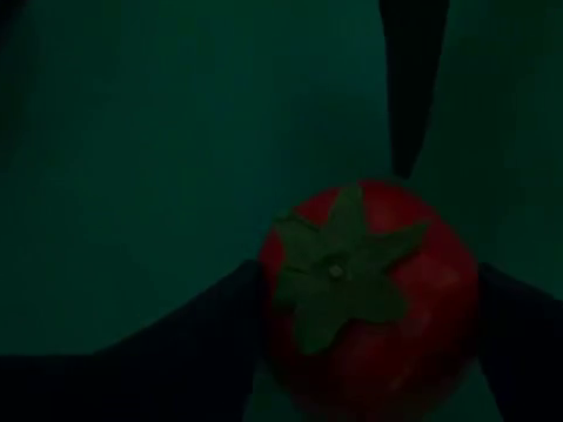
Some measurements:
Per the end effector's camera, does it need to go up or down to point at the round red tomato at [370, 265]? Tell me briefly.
Up, as the camera sees it.
